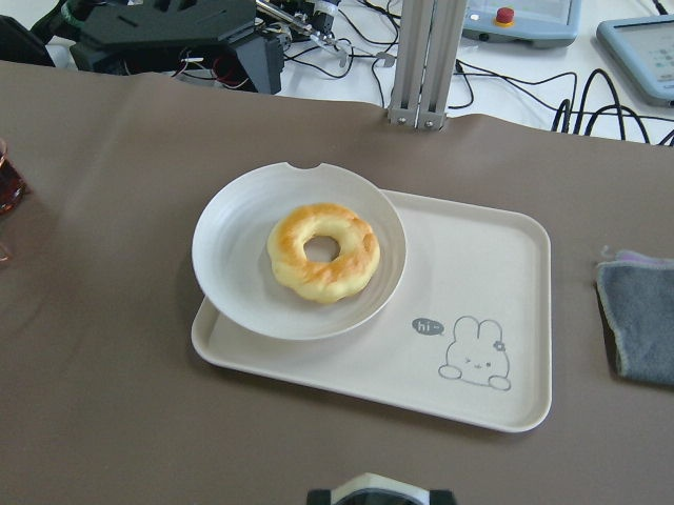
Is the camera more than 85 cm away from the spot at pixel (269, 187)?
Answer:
No
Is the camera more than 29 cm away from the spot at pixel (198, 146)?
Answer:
Yes
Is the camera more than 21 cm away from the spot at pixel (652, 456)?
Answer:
Yes
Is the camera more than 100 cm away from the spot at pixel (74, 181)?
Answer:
No
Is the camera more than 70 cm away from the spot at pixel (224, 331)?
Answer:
No
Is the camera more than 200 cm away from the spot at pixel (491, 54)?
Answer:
No
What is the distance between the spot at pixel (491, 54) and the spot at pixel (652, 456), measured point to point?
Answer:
The distance is about 69.1 cm.
